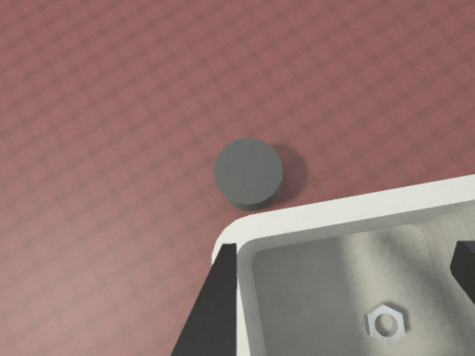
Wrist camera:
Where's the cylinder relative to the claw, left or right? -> left
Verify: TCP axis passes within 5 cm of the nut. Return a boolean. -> false
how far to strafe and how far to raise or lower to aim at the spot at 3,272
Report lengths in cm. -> left 16 cm / down 8 cm
